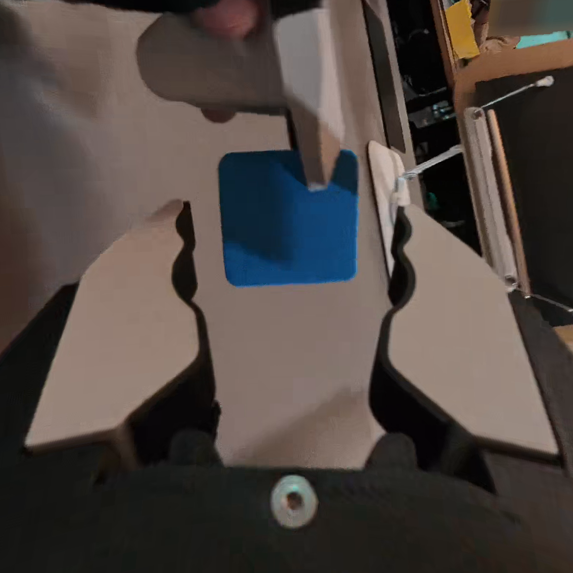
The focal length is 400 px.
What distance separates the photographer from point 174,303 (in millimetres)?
88

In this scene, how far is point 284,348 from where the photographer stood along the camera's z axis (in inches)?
12.06

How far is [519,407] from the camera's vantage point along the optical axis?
70 mm

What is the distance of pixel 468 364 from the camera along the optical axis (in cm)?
7.6

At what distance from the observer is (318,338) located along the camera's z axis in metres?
0.350

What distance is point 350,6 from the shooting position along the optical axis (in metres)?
0.536

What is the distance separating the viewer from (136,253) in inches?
4.00

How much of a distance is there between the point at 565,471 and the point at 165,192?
0.209 meters

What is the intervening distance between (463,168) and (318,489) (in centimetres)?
197.0

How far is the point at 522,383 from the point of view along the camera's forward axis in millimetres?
73

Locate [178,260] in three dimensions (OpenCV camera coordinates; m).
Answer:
(-0.027, -0.007, 0.100)

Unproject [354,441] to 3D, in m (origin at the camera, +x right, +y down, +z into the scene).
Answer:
(0.062, 0.136, 0.386)

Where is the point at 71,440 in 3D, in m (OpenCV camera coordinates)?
(-0.033, 0.022, 0.066)

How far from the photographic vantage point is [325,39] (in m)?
0.103

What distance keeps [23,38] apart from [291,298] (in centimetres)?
23.0
